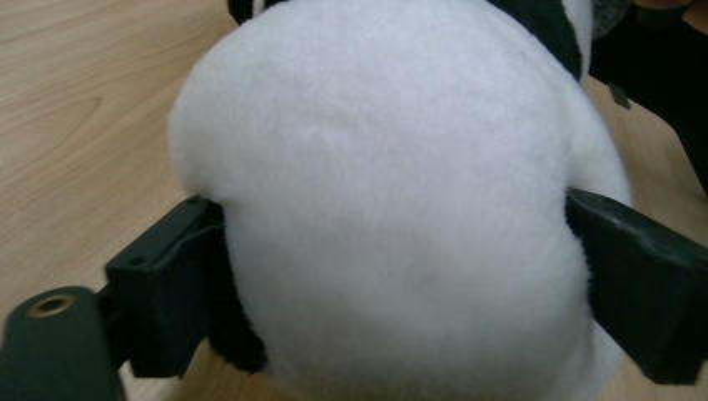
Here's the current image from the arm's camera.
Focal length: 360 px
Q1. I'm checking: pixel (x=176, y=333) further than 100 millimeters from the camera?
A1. no

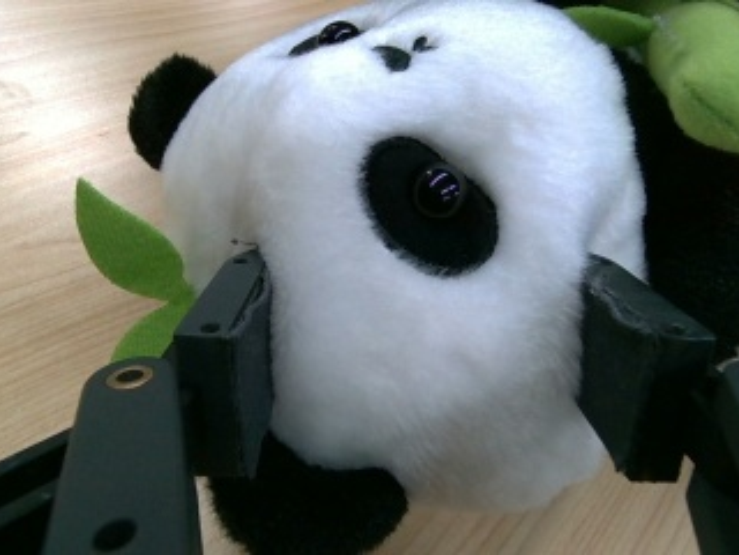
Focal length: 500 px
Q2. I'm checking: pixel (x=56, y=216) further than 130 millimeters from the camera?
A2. yes

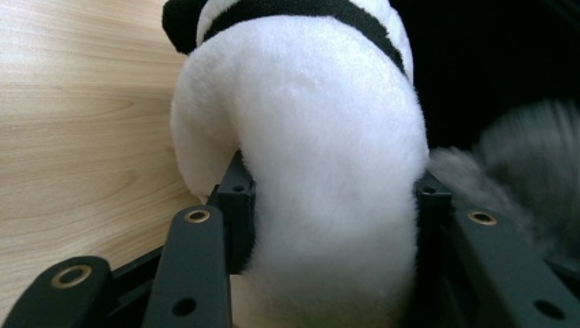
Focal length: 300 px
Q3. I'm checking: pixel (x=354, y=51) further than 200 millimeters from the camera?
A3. no

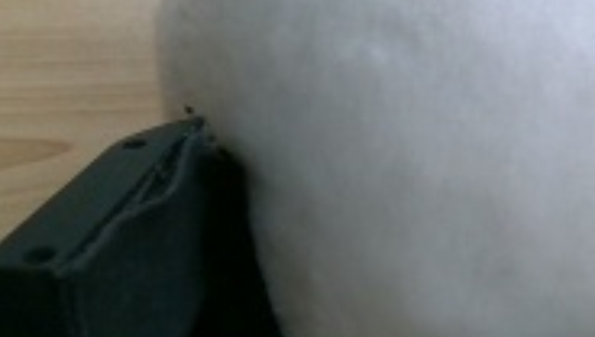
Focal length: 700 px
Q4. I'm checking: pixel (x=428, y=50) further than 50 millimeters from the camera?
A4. yes

